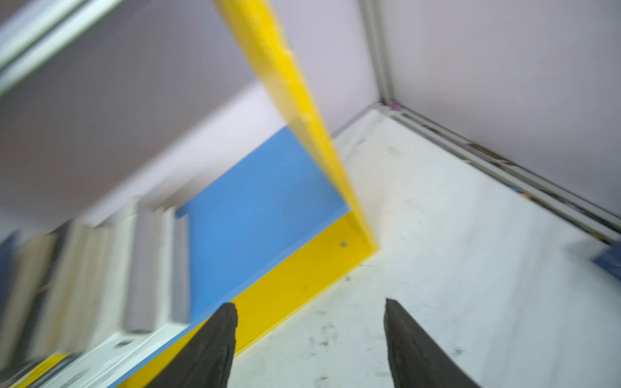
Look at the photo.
How far does point (156, 325) lie from the point of view of this shot?
(a) 0.230 meters
(b) 0.396 meters
(c) 0.682 meters
(d) 0.134 meters
-> (a)
Which of point (263, 350) or point (452, 283) is the shorter distance from the camera?
(a) point (263, 350)
(b) point (452, 283)
-> (b)
the depth at point (168, 87)?
(a) 0.377 meters
(b) 0.730 meters
-> (a)
I'd like the distance from the camera to point (56, 271).
(a) 0.224 meters
(b) 0.144 meters
(c) 0.348 meters
-> (a)
If I drew a straight line from point (168, 87) to point (358, 353), how long would it be?
(a) 1.129 meters
(b) 0.485 meters
(c) 0.740 meters
-> (b)
